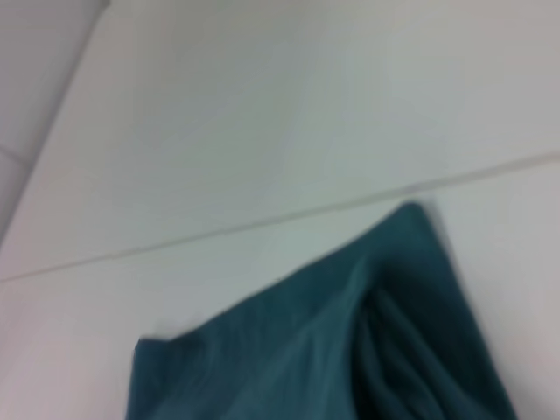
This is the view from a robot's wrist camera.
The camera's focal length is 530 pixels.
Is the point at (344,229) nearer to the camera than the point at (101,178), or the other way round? Pretty sure it's the point at (344,229).
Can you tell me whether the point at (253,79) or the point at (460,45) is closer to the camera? The nearer one is the point at (460,45).
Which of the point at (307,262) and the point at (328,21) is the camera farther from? The farther one is the point at (328,21).
